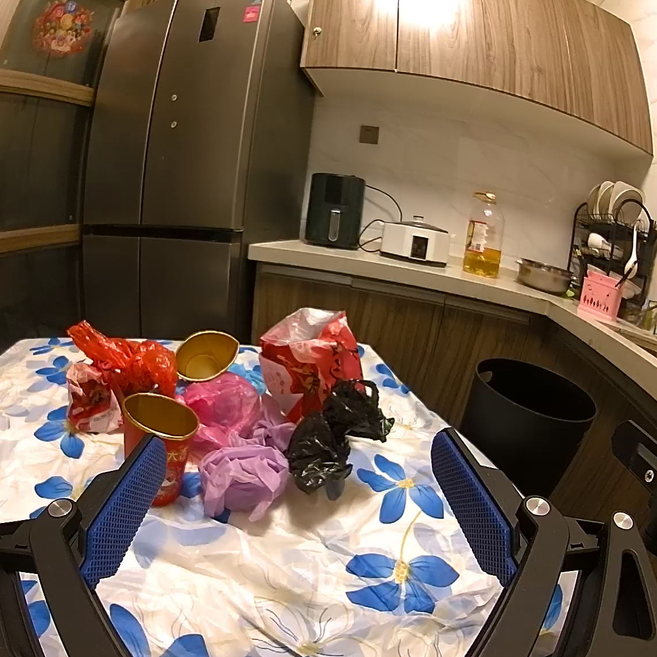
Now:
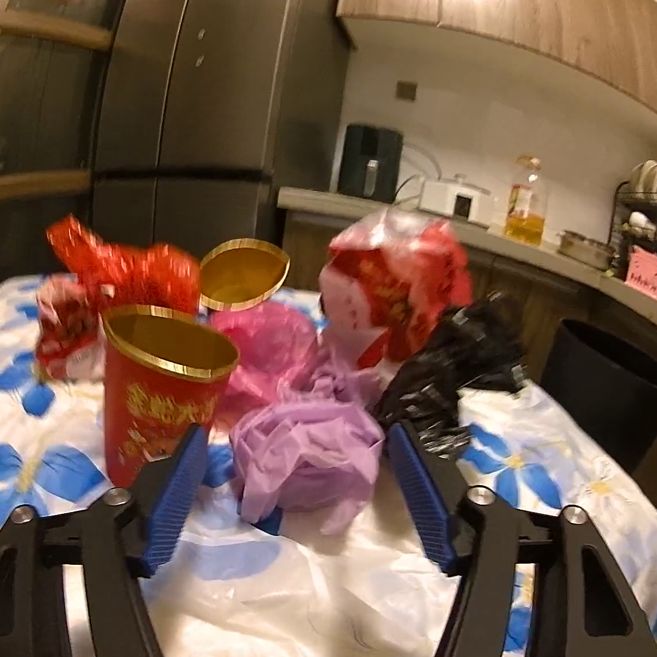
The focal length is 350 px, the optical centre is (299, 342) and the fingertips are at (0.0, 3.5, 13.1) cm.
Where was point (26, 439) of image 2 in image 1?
[72, 472]
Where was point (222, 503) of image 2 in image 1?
[195, 506]
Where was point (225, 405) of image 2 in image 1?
[197, 447]
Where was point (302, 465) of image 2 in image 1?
[235, 482]
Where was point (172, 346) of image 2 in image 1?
[160, 417]
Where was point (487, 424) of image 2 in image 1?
[390, 455]
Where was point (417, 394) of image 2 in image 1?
[307, 441]
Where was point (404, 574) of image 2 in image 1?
[305, 552]
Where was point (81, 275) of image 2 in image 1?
[95, 360]
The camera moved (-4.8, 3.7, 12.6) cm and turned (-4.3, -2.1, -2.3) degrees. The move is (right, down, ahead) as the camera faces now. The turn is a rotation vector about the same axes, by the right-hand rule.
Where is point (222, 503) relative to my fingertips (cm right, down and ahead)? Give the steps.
In image 1: (195, 506)
Lens distortion: too large to triangulate
Depth by eye ≈ 17.0 cm
Right of the camera ≈ -4.1 cm
Down from the camera ≈ 8.6 cm
From the fingertips = (right, down, depth) − fingertips = (-4.1, 8.6, 17.0) − (0.0, 3.5, 13.1) = (-4.1, 5.1, 3.9) cm
Would closing now pinch that exact spot? no
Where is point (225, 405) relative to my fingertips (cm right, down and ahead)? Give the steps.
In image 1: (197, 447)
Lens distortion: too large to triangulate
Depth by eye ≈ 21.7 cm
Right of the camera = (x − centre x) × depth ÷ focal length = (225 − 299) × 21.7 ÷ 350 = -4.6 cm
Down from the camera = (y − centre y) × depth ÷ focal length = (405 − 342) × 21.7 ÷ 350 = 3.9 cm
From the fingertips = (right, down, depth) − fingertips = (-4.6, 3.9, 21.7) − (0.0, 3.5, 13.1) = (-4.6, 0.4, 8.6) cm
Would closing now pinch that exact spot? no
